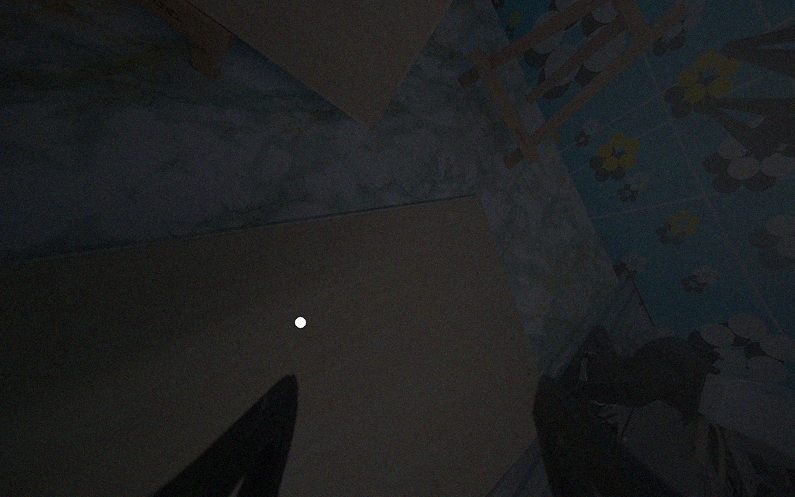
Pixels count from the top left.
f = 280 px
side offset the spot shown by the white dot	left by 9.5 centimeters
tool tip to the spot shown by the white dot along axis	12.0 centimeters
